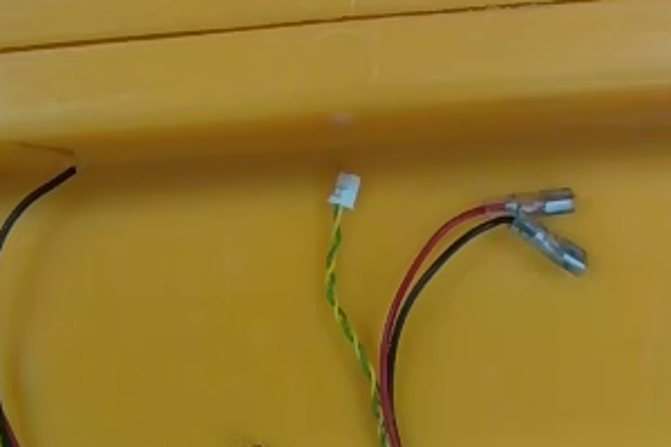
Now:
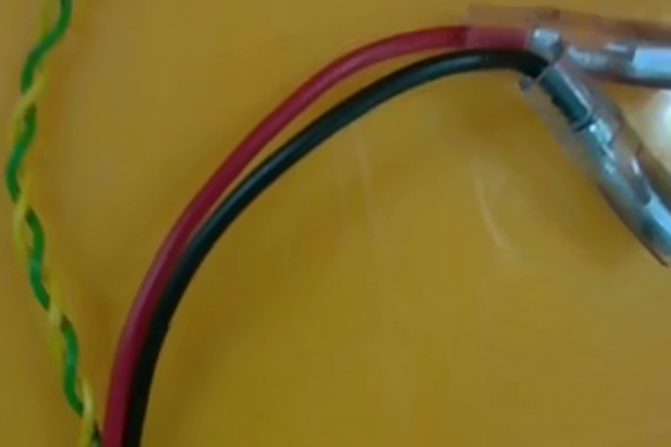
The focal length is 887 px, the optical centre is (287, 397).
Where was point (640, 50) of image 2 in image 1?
[547, 202]
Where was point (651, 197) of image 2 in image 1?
[564, 254]
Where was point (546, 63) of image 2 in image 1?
[514, 217]
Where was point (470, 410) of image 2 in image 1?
[516, 345]
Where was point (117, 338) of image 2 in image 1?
[376, 347]
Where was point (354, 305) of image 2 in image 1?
[462, 315]
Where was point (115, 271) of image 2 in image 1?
[371, 322]
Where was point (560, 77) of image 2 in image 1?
[520, 219]
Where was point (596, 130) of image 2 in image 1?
[537, 236]
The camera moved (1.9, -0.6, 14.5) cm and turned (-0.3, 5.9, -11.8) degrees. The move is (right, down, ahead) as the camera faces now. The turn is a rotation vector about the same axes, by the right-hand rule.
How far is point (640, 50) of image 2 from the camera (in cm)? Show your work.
Same point in image 1: (547, 202)
Lens distortion: small
With the camera's turn undone = (547, 202) rotated by (0.3, -5.9, 11.8) degrees = (485, 249)
Disparity in y = 249 - 50 = 199 px
Pixels from centre = 249 - 397 = -148 px
Depth = (focal length × move down - pixels from centre × move ahead) / disparity = (887 × (-0.6) - (-148) × 14.5) / 199 = (-532.2 - (-2146)) / 199 = 1613.8 / 199 = 8.1 cm
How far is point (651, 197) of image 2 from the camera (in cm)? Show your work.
Same point in image 1: (564, 254)
Lens distortion: small
With the camera's turn undone = (564, 254) rotated by (0.3, -5.9, 11.8) degrees = (490, 302)
Disparity in x = 490 - 651 = -161 px
Pixels from centre = 490 - 287 = 203 px
Depth = (focal length × move right - pixels from centre × move ahead) / disparity = (887 × 1.9 - 203 × 14.5) / (-161) = (1685.3 - 2943.5) / (-161) = -1258.2 / (-161) = 7.8 cm
